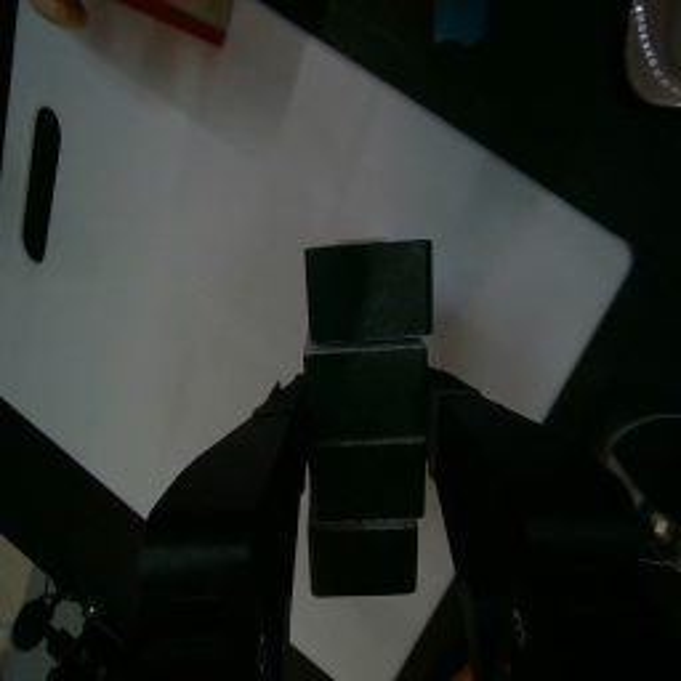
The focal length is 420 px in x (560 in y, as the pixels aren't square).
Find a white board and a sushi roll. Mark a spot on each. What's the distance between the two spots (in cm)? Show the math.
White board: pixel (190, 270), depth ≈ 26.9 cm
Sushi roll: pixel (371, 291), depth ≈ 12.0 cm
Difference in the image plane ≈ 11.0 cm
Depth difference = 26.9 - 12.0 = 14.9 cm
Total distance = √(difference in the image plane² + depth difference²) = √(11.0² + 14.9²) = 18.5 cm
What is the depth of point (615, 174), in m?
0.19
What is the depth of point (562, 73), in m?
0.19
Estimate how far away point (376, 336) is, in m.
0.12
